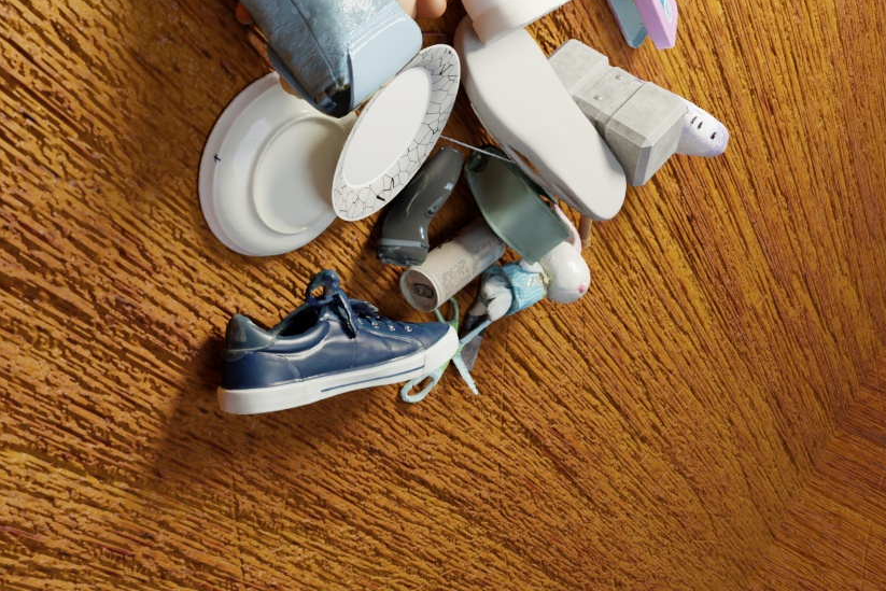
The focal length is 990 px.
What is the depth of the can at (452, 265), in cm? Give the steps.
Edge pixels: (407, 301), (494, 233)
Actual span across the line of sight ≈ 12.3 cm
Apparent span = sqrt((494 - 407)^2 + (301 - 233)^2) = 110 px
Depth = focal length * actual span / apparent span = 990 * 12.3 / 110 = 110.7 cm
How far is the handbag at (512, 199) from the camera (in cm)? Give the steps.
Edge pixels: (469, 156), (550, 251)
Actual span across the line of sight ≈ 14.1 cm
Apparent span = sqrt((550 - 469)^2 + (251 - 156)^2) = 125 px
Depth = focal length * actual span / apparent span = 990 * 14.1 / 125 = 111.7 cm
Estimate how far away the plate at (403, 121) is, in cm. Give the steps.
Edge pixels: (451, 47), (338, 217)
Actual span across the line of sight ≈ 19.2 cm
Apparent span = sqrt((451 - 338)^2 + (217 - 47)^2) = 204 px
Depth = focal length * actual span / apparent span = 990 * 19.2 / 204 = 93.2 cm
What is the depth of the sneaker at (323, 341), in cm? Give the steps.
Edge pixels: (217, 394), (458, 337)
Actual span across the line of sight ≈ 25.1 cm
Apparent span = sqrt((458 - 217)^2 + (394 - 337)^2) = 248 px
Depth = focal length * actual span / apparent span = 990 * 25.1 / 248 = 100.2 cm
